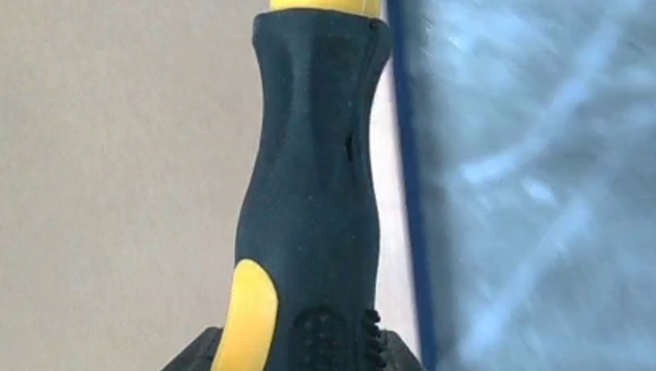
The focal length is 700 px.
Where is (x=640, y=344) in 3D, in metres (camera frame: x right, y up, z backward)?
(0.091, -0.046, -0.200)

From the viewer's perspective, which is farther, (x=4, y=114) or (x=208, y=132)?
(x=4, y=114)

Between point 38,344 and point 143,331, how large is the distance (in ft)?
0.18

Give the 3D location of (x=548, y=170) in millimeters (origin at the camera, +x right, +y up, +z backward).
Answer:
(63, 4, -201)

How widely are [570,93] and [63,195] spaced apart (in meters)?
0.18

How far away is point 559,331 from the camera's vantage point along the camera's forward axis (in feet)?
0.69

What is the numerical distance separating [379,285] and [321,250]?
0.12 meters

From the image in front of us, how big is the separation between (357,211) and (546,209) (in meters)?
0.11

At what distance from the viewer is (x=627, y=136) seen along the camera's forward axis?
19.1 cm

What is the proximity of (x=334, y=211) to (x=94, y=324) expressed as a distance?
18.8cm

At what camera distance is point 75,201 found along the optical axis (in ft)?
0.84

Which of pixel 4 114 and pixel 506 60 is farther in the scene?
pixel 4 114

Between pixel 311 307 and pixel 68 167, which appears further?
pixel 68 167

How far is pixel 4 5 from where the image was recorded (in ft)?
0.82

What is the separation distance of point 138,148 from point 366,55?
0.15 meters

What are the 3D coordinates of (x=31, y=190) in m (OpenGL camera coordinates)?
(-0.111, -0.002, -0.264)

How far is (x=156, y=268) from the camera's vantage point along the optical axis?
25.0 centimetres

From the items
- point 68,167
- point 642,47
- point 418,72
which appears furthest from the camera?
point 68,167

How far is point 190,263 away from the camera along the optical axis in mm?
243

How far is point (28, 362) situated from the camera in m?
0.28

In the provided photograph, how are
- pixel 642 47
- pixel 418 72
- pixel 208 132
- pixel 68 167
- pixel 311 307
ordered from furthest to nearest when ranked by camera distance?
pixel 68 167, pixel 208 132, pixel 418 72, pixel 642 47, pixel 311 307

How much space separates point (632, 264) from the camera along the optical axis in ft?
0.65

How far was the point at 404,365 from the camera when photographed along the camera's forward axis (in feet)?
0.38
